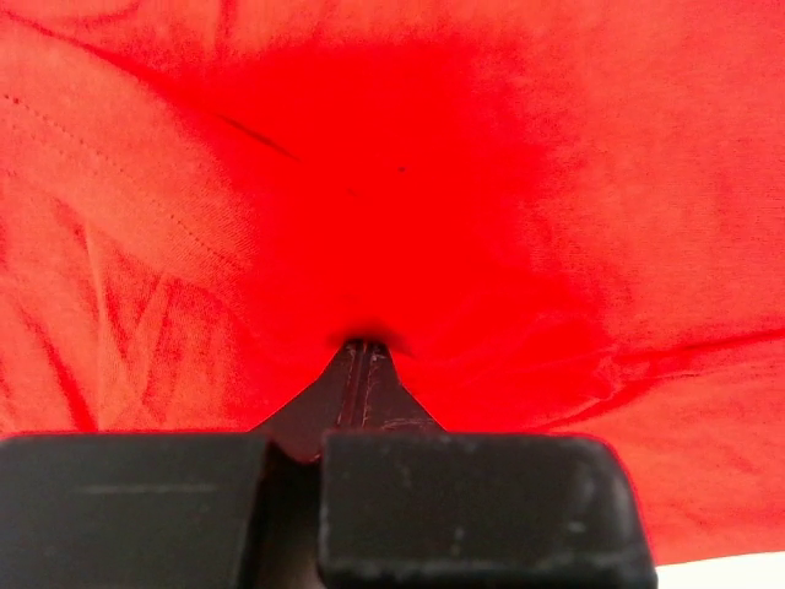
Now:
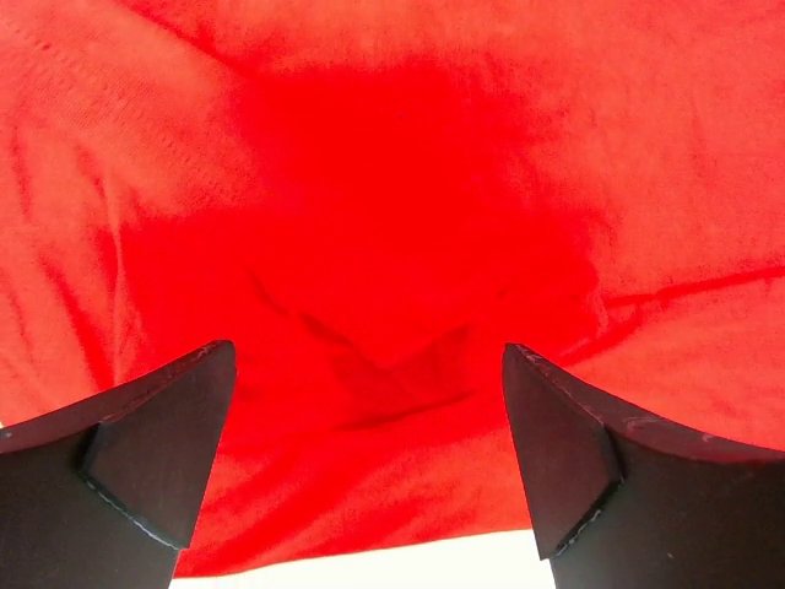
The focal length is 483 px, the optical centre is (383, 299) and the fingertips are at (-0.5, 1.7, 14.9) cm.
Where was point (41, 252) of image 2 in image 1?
[19, 301]
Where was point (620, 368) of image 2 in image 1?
[630, 425]
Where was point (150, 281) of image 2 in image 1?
[134, 332]
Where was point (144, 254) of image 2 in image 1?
[127, 305]
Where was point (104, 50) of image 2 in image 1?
[79, 105]
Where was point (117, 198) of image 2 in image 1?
[98, 248]
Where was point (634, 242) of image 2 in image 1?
[651, 299]
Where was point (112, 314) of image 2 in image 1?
[95, 365]
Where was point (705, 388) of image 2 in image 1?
[722, 444]
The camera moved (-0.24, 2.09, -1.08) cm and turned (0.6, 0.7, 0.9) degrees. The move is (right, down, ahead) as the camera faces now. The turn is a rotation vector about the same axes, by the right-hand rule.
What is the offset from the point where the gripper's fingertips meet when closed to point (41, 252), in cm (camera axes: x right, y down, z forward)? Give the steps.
Same point in image 1: (19, 301)
Lens distortion: small
Without the rotation = (19, 301) rotated by (-0.6, -0.7, -0.9) degrees = (10, 312)
Shift in y = 312 - 252 = 60 px
Pixels from centre = 312 - 299 = 13 px
Depth = (focal length * move down - pixels from centre * move ahead) / shift = (483 * 2.09 - 13 * (-1.08)) / 60 = (1009.47 - (-14.04)) / 60 = 1023.51 / 60 = 17.1 cm
Right of the camera ~ -12.3 cm
Down from the camera ~ -1.7 cm
From the fingertips = (right, down, depth) - fingertips = (-12.3, -1.7, 17.1) - (-0.5, 1.7, 14.9) = (-11.8, -3.4, 2.2) cm
If I closed now, would that point be between the fingertips? no
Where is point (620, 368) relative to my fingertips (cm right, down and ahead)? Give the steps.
Same point in image 1: (630, 425)
Lens distortion: small
Without the rotation = (630, 425) rotated by (-0.6, -0.7, -0.9) degrees = (625, 426)
Shift in y = 426 - 368 = 58 px
Pixels from centre = 426 - 299 = 127 px
Depth = (focal length * move down - pixels from centre * move ahead) / shift = (483 * 2.09 - 127 * (-1.08)) / 58 = (1009.47 - (-137.16)) / 58 = 1146.63 / 58 = 19.8 cm
Right of the camera = (x - centre x) * depth / focal length = (620 - 383) * 19.8 / 483 = 9.7 cm
Down from the camera = (y - centre y) * depth / focal length = (368 - 299) * 19.8 / 483 = 2.8 cm
From the fingertips = (right, down, depth) - fingertips = (9.7, 2.8, 19.8) - (-0.5, 1.7, 14.9) = (10.2, 1.1, 4.9) cm
If I closed now, would that point be between the fingertips? no
